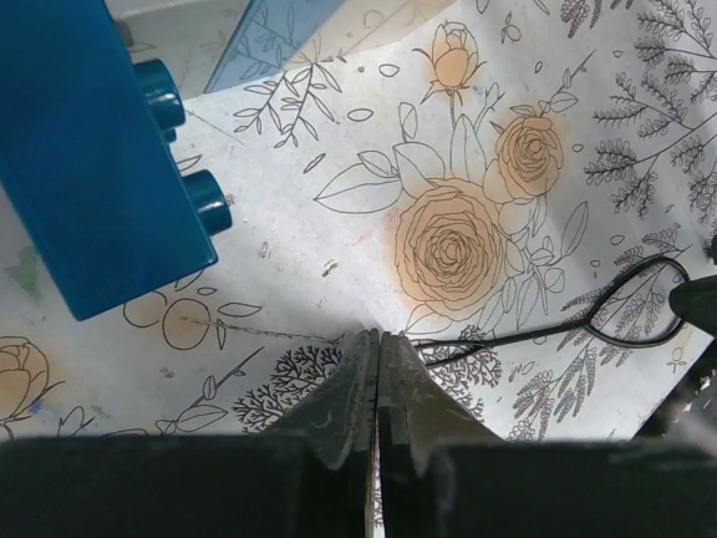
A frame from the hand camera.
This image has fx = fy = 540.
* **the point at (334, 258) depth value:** 14.7 cm
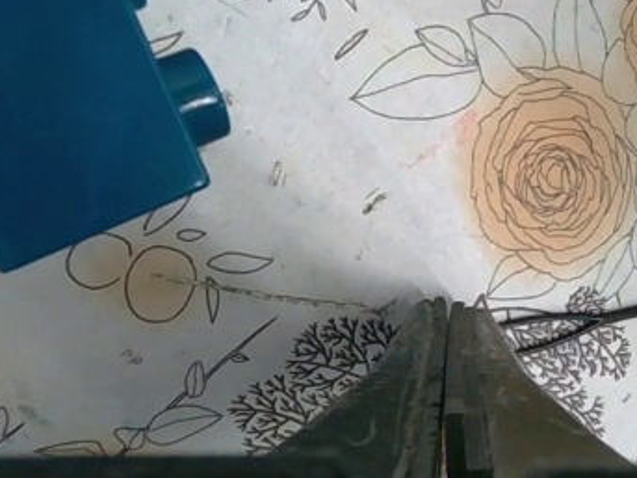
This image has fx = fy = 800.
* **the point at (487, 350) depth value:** 11.1 cm
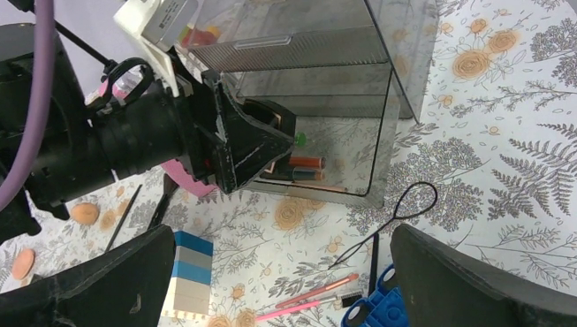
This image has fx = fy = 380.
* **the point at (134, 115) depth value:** 27.6 cm
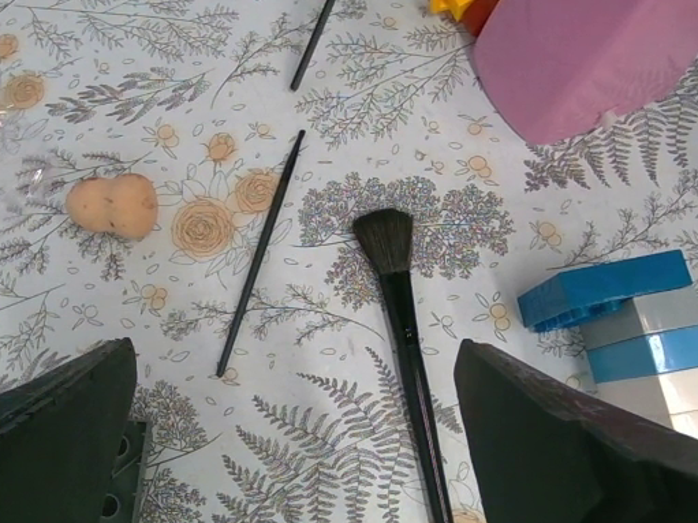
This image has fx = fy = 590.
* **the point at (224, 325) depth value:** 34.6 cm
